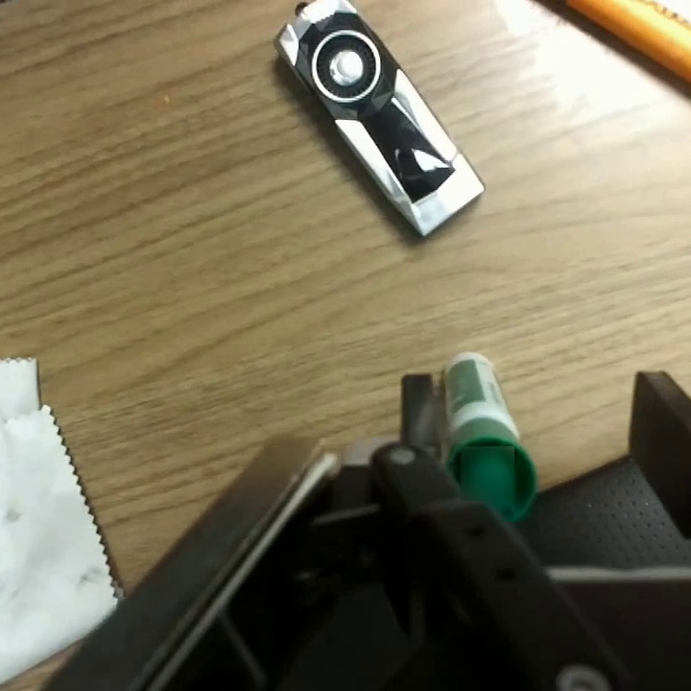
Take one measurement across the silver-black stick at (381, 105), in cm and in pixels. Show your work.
Real span ≈ 2.9 cm
Endpoints: (341, 137), (412, 83)
Span in the image = √((412 − 341)² + (137 − 83)²) = 89 px
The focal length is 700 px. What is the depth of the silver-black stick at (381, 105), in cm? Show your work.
Depth = focal length × real span / span in the image = 700 × 2.9 / 89 = 22.8 cm
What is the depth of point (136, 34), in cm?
24.6
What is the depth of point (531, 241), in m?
0.25
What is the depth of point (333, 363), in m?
0.26
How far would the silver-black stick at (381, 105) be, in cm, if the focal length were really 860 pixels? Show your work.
Depth = focal length × real span / span in the image = 860 × 2.9 / 89 = 28.0 cm
